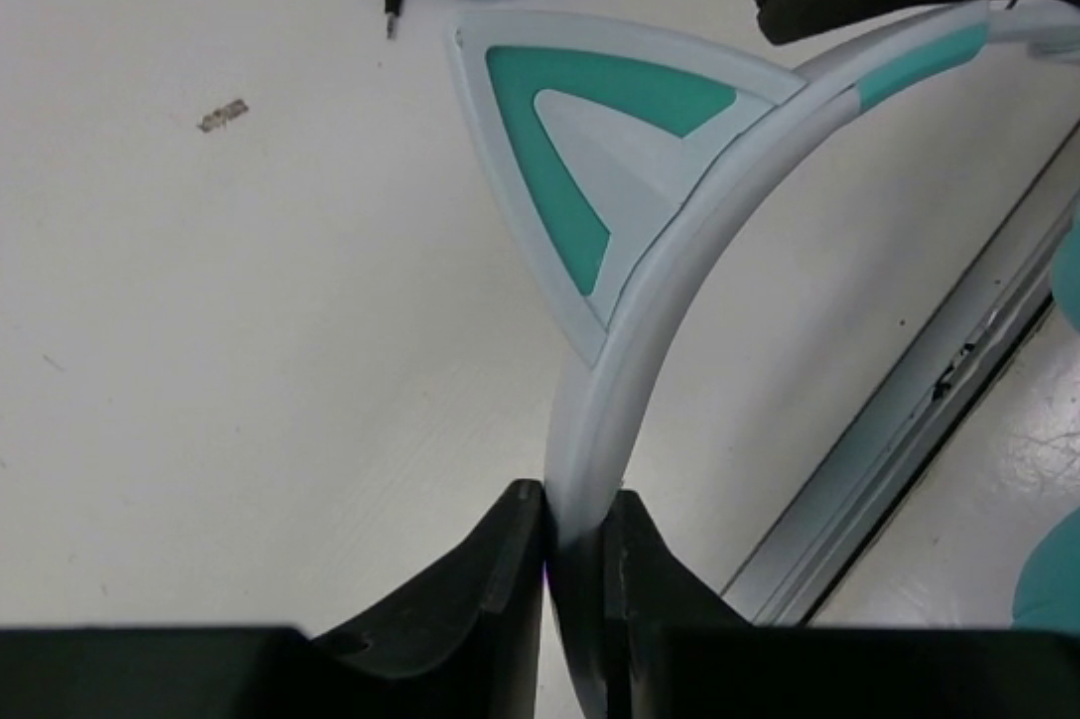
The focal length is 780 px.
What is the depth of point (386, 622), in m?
0.083
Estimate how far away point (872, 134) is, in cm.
40.0
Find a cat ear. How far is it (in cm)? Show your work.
Position in the image: (600, 120)
Opposite edges: (452, 36), (680, 210)
Span in pixels = sqrt((680 - 452)**2 + (210 - 36)**2) = 287 px
Physical span ~ 4.1 cm
Distance from the camera = focal length * physical span / span in pixels = 780 * 4.1 / 287 = 11.1 cm
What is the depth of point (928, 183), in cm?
39.4
